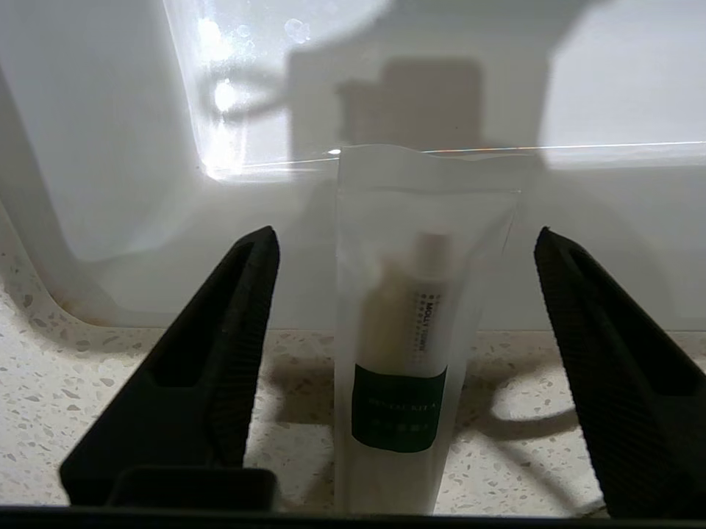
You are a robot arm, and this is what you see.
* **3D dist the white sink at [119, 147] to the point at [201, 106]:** 5.9 cm
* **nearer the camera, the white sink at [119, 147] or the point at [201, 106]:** the white sink at [119, 147]
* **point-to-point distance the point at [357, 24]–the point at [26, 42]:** 12.7 cm
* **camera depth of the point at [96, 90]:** 16.3 cm
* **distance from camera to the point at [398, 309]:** 11.5 cm
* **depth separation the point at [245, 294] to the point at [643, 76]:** 11.5 cm
